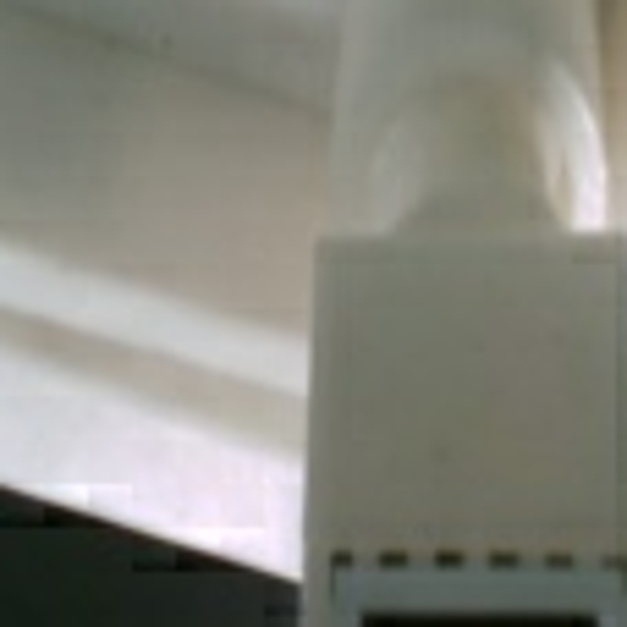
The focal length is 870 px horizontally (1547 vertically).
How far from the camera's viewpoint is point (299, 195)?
0.425 ft

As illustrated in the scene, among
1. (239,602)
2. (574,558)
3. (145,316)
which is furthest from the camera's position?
(239,602)

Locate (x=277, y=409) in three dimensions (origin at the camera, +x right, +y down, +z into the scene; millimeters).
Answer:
(-5, 8, 125)

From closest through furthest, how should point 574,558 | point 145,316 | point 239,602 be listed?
point 574,558
point 145,316
point 239,602

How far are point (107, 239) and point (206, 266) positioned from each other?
1.3cm

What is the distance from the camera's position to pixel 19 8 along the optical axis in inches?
5.22

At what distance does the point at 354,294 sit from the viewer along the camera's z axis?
76mm

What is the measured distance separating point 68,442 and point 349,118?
0.199ft

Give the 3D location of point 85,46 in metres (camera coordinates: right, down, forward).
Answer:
(-0.033, -0.022, 0.132)

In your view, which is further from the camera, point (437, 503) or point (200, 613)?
point (200, 613)

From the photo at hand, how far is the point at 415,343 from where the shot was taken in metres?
0.07

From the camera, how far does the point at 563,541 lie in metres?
0.07

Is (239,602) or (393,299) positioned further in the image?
(239,602)

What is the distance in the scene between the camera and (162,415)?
0.415ft

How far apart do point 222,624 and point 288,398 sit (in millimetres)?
96

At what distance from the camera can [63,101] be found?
12.8cm

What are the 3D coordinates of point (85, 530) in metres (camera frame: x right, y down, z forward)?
(-0.050, 0.027, 0.198)

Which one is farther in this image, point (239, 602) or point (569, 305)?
point (239, 602)

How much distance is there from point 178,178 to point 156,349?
0.01 m

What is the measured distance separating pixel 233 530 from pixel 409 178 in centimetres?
6.5

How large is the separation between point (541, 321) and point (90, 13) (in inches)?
3.26

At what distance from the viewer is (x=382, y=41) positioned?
0.290 ft

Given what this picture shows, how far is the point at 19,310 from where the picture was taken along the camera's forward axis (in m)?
0.12
